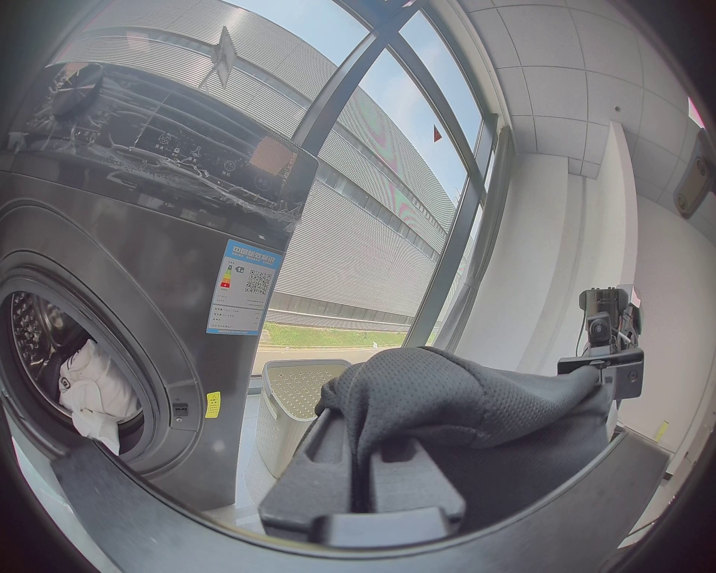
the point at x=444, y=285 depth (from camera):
150.9cm
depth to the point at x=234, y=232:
17.5cm
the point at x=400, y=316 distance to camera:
139.0cm
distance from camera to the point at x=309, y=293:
83.8cm
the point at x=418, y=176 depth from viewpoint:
100.2cm
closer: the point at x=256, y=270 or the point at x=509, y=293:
the point at x=256, y=270
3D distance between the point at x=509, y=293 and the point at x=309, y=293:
178.1cm
